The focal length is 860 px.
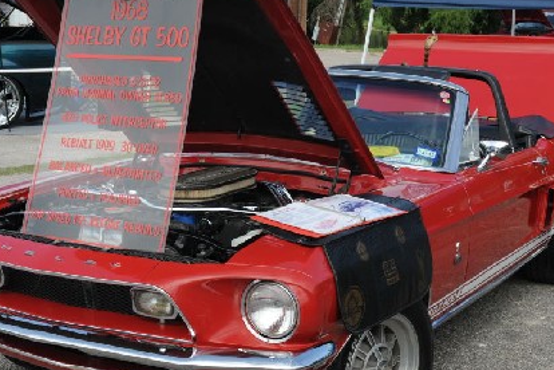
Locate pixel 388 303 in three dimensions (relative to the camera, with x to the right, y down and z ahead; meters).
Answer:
(0.41, 0.43, 3.14)

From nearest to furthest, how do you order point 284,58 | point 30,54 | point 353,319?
point 353,319 → point 284,58 → point 30,54

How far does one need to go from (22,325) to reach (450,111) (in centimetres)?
236

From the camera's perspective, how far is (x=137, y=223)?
10.9 feet

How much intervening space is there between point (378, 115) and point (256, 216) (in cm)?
150

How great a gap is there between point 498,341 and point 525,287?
1.12 metres

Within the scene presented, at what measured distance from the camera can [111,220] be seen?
3364mm

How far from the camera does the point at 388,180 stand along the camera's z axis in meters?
3.96

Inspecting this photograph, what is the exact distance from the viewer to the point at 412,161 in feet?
14.1

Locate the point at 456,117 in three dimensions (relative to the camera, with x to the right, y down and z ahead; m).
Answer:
(0.91, -0.34, 4.36)

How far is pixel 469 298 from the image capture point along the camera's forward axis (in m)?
4.17

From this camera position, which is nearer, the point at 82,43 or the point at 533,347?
the point at 82,43

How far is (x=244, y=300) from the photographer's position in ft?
9.62

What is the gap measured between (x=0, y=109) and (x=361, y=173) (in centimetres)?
981

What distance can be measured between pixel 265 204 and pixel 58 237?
1.01m

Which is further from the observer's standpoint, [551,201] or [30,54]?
[30,54]

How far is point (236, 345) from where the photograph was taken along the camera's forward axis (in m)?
2.89

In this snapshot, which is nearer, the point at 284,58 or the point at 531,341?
the point at 284,58

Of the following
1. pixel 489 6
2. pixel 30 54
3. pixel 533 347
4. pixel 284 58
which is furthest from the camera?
pixel 30 54

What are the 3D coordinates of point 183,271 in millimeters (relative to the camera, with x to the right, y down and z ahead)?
(-319, 296, 2957)

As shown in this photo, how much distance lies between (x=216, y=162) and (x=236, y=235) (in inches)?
40.4

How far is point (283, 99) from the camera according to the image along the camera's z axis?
3.95 m

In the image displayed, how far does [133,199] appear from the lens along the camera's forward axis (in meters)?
3.43
